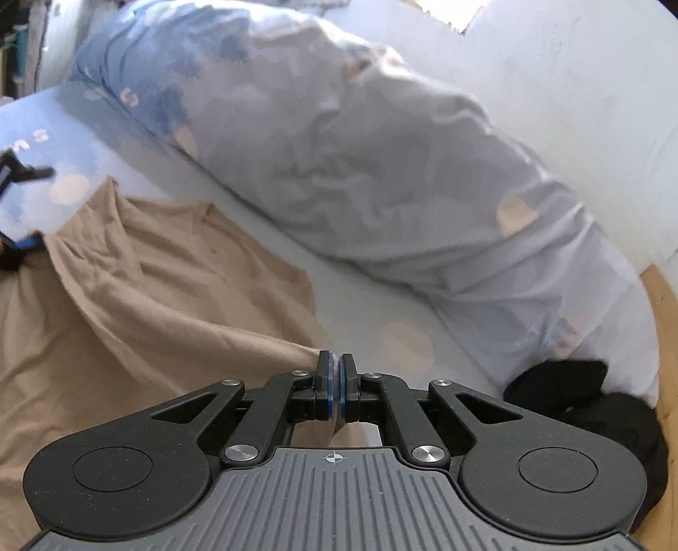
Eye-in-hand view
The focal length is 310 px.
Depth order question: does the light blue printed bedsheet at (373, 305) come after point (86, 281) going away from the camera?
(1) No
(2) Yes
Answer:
2
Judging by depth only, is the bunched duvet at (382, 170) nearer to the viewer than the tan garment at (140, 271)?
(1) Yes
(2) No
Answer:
2
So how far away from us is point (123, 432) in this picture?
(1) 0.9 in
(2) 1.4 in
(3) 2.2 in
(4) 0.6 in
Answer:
3
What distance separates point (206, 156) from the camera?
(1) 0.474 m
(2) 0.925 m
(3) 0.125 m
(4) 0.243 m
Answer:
1
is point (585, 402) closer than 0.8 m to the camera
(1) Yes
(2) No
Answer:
1
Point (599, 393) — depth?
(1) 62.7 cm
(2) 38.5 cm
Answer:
2
